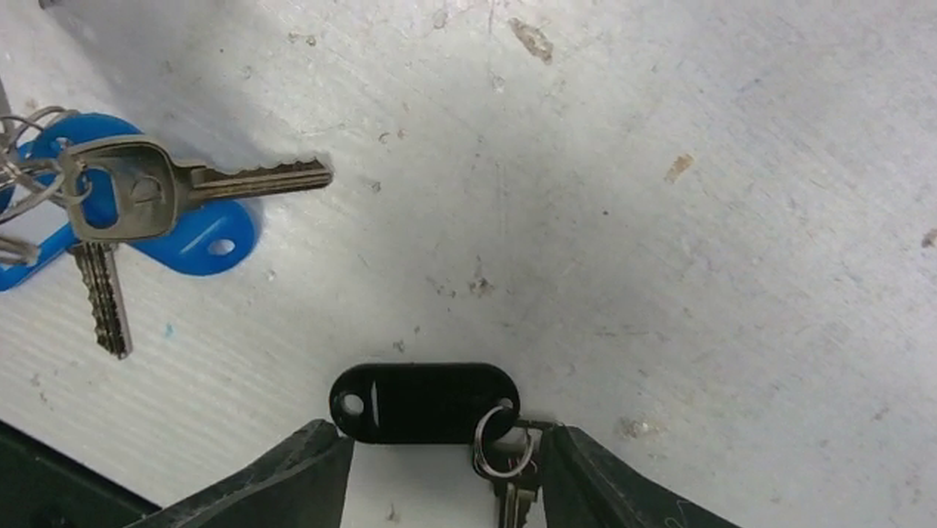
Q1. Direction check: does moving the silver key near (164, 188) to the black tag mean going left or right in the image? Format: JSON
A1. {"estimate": "right"}

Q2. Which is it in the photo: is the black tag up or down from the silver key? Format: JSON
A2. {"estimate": "down"}

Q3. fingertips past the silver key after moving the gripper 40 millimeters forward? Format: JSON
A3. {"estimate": true}

